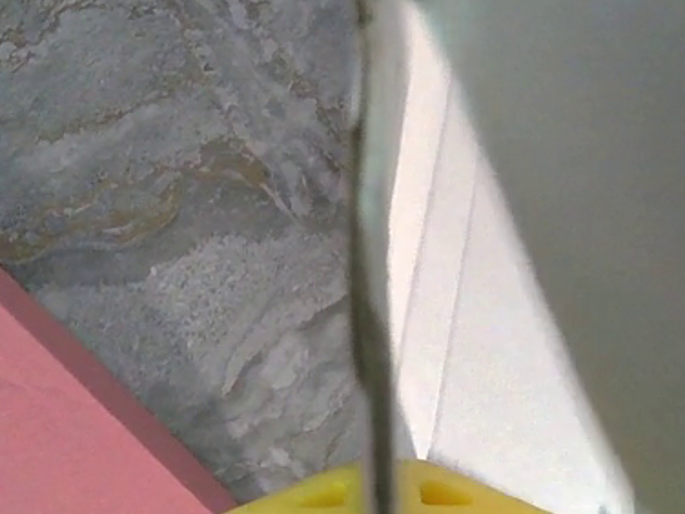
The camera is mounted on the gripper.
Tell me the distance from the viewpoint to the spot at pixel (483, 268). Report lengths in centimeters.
30.6 cm.
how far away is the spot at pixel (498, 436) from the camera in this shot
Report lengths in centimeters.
29.6 cm.
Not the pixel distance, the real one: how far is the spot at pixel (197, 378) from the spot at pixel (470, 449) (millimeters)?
114 mm.
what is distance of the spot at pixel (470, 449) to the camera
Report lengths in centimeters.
29.4 cm.
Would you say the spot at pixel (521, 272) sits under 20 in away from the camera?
Yes.
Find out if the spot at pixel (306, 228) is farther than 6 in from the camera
Yes.
